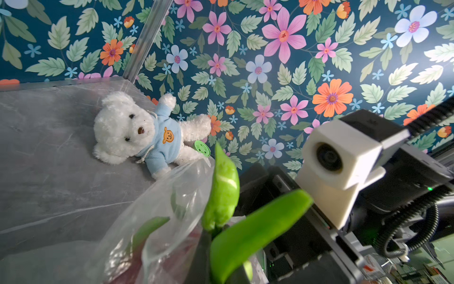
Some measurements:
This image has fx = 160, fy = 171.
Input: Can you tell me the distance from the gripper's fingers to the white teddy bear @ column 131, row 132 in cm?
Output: 30.4
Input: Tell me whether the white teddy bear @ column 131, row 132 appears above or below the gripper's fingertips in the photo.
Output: above
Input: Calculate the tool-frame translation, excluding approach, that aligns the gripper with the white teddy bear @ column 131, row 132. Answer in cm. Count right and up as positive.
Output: [-18.1, -4.3]
